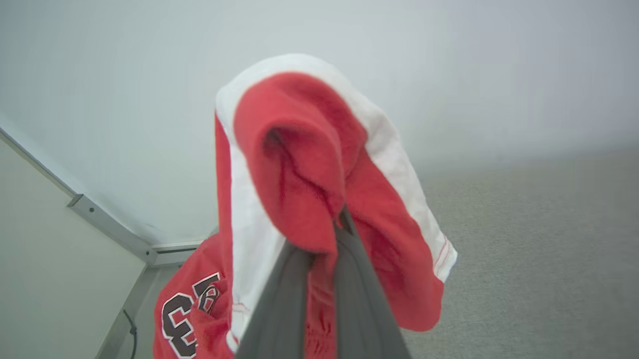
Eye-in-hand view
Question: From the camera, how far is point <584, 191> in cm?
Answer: 29.9cm

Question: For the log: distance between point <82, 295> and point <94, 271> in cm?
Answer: 5.9cm

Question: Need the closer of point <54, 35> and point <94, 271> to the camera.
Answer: point <54, 35>

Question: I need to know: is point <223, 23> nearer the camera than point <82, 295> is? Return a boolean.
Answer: true

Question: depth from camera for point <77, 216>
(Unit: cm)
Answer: 58.8cm

